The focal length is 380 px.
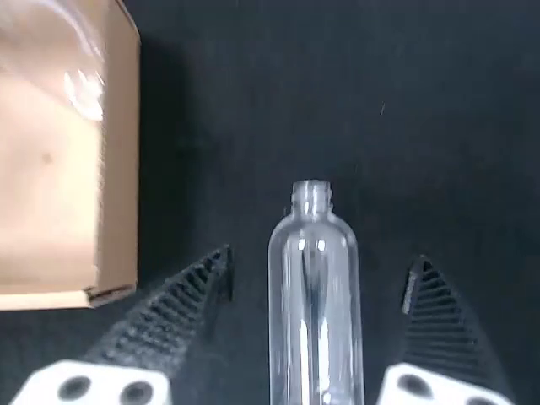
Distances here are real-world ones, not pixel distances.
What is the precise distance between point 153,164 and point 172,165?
0.035 ft

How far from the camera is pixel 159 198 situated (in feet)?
0.668

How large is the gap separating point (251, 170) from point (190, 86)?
5.7 centimetres

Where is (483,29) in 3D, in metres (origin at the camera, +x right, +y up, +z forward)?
(0.114, 0.088, 0.200)

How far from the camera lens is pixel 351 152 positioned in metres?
0.200

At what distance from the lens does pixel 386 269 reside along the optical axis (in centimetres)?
19.4

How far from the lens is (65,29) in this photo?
0.208 metres

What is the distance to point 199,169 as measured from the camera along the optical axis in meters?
0.203

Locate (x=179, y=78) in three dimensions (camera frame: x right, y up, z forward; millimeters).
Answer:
(-46, 66, 208)

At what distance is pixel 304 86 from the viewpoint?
204mm

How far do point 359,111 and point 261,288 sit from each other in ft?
0.346

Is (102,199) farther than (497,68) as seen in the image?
No

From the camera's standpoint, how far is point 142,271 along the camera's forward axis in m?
0.201

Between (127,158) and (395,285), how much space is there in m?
0.149

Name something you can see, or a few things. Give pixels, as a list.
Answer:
- uncapped bottle [313,287]

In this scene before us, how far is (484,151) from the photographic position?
0.637 feet
